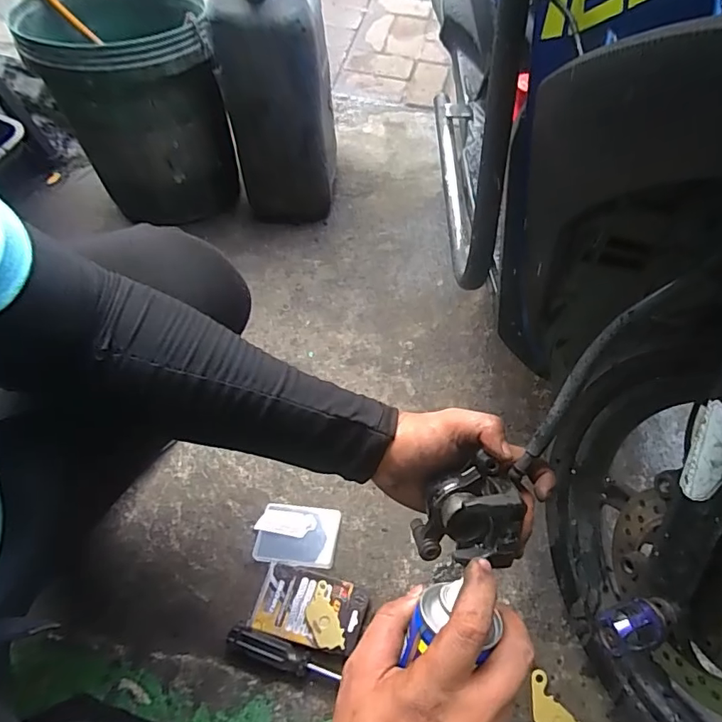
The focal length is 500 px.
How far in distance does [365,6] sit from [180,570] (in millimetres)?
1700

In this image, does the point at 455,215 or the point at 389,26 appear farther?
the point at 389,26

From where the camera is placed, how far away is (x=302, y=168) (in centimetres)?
102.4

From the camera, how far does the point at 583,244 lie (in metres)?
0.452

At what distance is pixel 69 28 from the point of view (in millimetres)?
1046

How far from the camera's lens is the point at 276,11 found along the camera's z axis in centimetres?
82.9

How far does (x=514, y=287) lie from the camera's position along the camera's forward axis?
0.541 metres

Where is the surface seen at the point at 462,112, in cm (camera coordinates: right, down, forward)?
(16.0, -37.3, 77.1)

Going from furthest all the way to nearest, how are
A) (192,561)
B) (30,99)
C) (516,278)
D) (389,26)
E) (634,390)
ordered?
(389,26) > (30,99) > (192,561) > (516,278) > (634,390)

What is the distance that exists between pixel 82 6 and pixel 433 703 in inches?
51.30

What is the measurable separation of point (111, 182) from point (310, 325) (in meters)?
0.529

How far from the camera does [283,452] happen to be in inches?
15.97

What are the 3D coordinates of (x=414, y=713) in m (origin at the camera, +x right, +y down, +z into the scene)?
(0.027, 0.175, 0.234)

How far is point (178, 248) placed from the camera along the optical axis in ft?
1.610

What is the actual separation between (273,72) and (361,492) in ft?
2.322

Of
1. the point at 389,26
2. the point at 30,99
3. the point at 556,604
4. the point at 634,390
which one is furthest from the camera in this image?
the point at 389,26

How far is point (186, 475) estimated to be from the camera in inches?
29.89

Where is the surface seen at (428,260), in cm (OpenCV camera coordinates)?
(14.5, -20.0, 101.7)

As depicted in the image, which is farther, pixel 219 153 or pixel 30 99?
pixel 30 99

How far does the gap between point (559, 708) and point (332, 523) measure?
0.359 metres

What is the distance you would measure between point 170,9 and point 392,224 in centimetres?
56.9

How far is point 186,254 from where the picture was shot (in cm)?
48.9

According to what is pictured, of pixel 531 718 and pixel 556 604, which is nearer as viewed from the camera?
pixel 531 718
